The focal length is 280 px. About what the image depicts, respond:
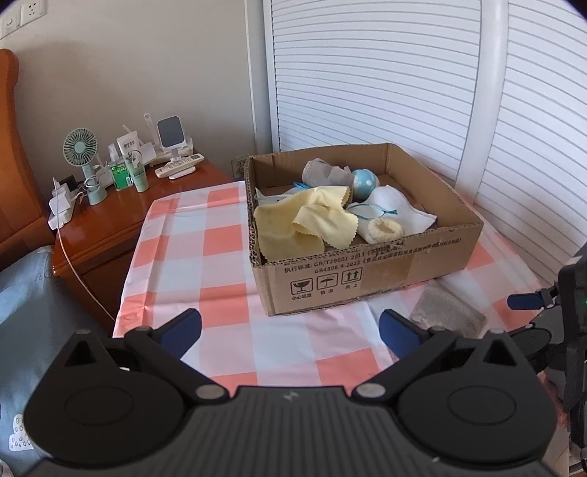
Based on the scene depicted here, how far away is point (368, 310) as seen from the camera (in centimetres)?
27.7

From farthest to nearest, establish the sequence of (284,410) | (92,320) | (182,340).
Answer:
(92,320) → (182,340) → (284,410)

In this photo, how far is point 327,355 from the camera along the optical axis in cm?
24.4

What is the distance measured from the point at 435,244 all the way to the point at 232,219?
289 mm

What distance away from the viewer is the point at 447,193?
311mm

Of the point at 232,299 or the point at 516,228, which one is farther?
the point at 516,228

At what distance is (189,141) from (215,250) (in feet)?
1.912

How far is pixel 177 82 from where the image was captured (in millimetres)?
735

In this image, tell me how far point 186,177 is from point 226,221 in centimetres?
33.3

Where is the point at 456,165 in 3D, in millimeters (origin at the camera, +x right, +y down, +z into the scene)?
(347, -168, 481)

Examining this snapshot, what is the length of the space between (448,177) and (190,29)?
88.2 centimetres

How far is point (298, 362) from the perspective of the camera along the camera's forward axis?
0.241 meters

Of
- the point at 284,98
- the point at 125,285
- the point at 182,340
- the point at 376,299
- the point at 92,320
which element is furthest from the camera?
the point at 284,98

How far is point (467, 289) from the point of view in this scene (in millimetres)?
282

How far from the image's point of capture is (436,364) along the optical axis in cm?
7.1

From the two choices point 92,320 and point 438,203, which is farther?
point 92,320

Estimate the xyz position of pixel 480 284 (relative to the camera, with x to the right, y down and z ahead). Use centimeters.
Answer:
(24.0, 4.9, 28.4)

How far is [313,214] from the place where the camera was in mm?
315

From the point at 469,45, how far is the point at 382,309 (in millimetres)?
497

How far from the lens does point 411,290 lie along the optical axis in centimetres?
29.1

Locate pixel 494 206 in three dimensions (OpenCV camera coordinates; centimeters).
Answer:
(38.4, -7.4, 40.8)

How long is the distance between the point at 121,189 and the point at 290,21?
72.1cm

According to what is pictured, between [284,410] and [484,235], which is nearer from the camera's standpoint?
[284,410]
